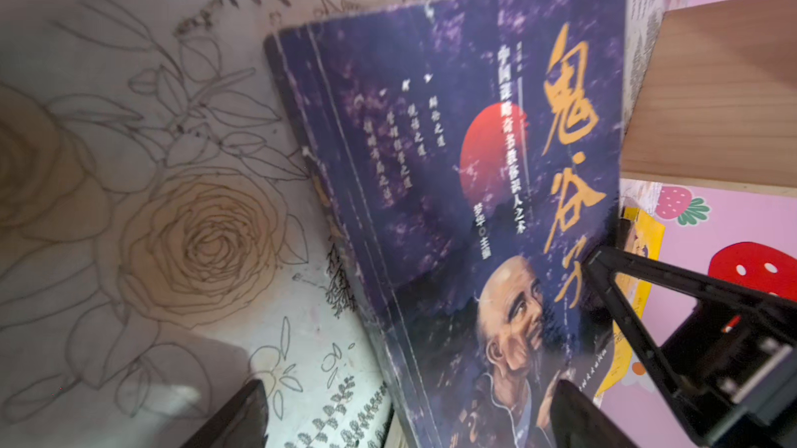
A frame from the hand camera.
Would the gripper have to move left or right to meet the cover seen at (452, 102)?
right
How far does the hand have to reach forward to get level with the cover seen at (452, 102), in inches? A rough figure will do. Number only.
2
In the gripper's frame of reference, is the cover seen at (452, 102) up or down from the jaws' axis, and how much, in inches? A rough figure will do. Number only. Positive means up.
3
